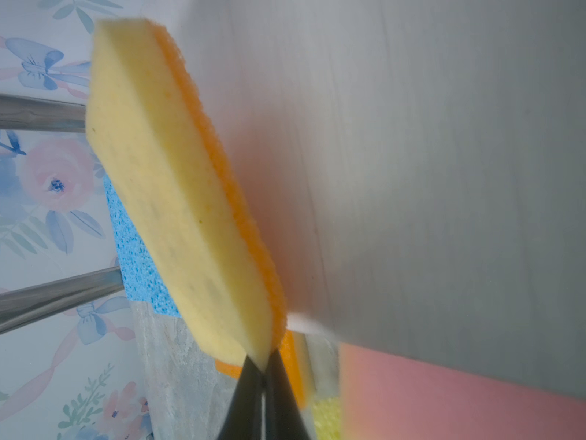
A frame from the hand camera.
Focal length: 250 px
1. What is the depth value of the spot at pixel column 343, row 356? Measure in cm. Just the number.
12.4
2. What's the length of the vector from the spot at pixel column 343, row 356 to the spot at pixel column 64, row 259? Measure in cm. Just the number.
60.3
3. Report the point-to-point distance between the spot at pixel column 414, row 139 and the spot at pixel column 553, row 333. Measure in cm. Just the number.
5.2
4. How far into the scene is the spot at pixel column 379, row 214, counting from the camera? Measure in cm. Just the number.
8.2
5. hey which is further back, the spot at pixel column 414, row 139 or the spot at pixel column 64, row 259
spot at pixel column 64, row 259
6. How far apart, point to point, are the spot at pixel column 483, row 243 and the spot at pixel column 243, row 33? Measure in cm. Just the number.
11.4
